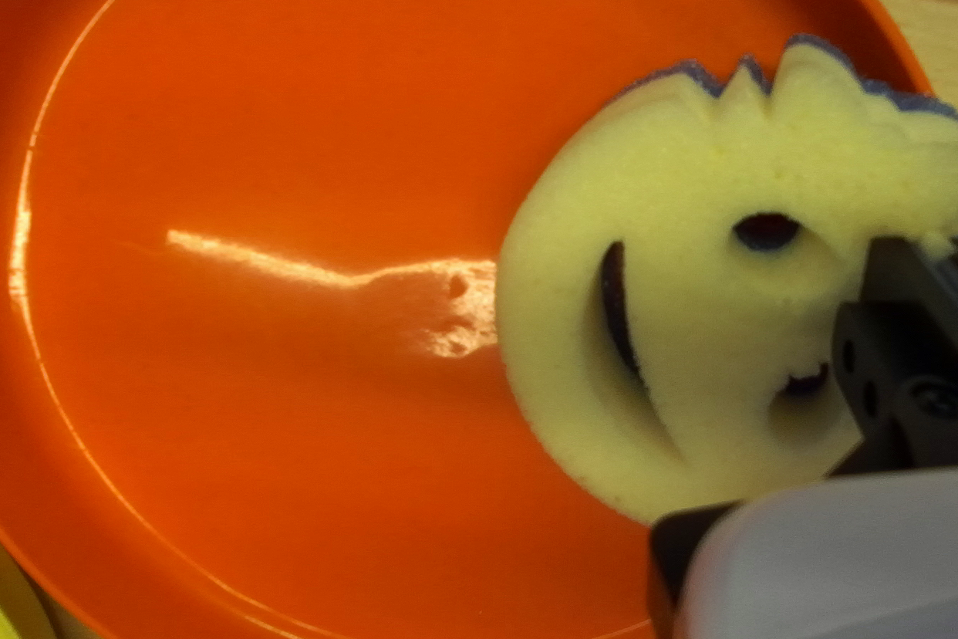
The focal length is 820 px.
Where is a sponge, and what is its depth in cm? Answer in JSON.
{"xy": [682, 195], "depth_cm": 15.2}
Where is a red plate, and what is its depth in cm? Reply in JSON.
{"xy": [248, 427], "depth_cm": 22.3}
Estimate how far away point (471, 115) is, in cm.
19.2
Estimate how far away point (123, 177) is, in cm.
19.6
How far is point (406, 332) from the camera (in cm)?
21.3
